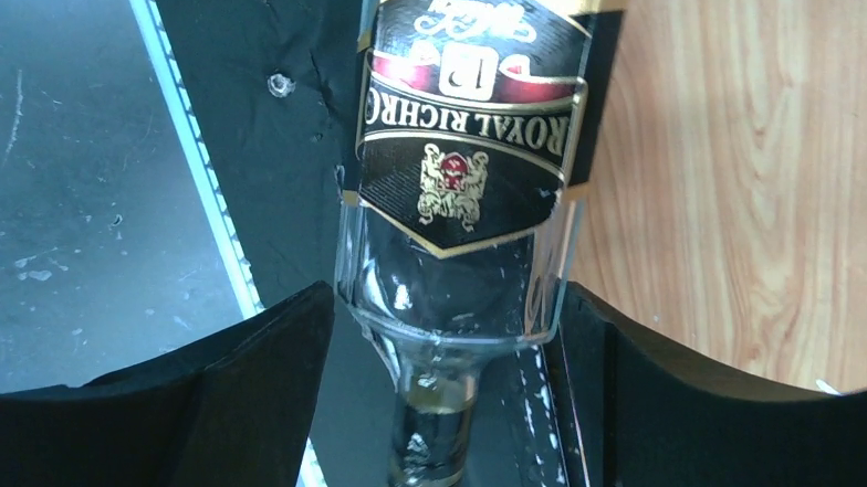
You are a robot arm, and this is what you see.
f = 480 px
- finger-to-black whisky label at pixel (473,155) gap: 5 cm
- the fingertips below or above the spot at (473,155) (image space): below
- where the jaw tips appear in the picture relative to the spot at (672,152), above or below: below
